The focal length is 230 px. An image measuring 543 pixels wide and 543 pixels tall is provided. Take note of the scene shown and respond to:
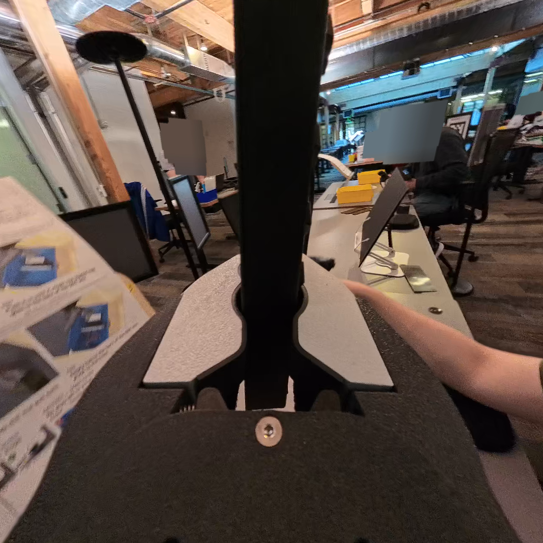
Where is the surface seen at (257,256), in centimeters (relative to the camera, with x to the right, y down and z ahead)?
(-0.5, -0.5, 7.4)

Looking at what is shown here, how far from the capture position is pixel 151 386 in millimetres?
61

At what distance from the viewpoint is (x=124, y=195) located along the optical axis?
8.692 ft

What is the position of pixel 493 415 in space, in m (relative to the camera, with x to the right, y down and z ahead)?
(0.387, 0.251, 0.398)

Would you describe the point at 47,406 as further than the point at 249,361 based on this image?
Yes

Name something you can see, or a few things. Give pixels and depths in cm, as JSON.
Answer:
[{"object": "grey table", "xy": [332, 235], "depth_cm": 140.6}, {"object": "tilted instruction sheet", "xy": [44, 293], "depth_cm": 33.2}, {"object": "white stand", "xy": [397, 260], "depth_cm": 101.3}, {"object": "long black hub", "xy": [276, 147], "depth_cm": 5.8}]

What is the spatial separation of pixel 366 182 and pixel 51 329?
2804mm

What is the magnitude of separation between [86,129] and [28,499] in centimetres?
304.5

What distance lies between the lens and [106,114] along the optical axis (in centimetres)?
416.7

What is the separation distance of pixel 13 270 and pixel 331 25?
0.48 metres

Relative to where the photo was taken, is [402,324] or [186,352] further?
[402,324]

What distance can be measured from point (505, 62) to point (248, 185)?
315.06 inches

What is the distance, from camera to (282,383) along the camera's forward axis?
0.10 meters

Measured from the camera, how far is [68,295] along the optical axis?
1.153 feet

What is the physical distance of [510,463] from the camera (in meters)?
0.35

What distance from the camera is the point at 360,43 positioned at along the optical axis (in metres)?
4.28

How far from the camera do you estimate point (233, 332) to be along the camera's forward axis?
77mm

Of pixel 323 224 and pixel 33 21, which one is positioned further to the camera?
pixel 33 21
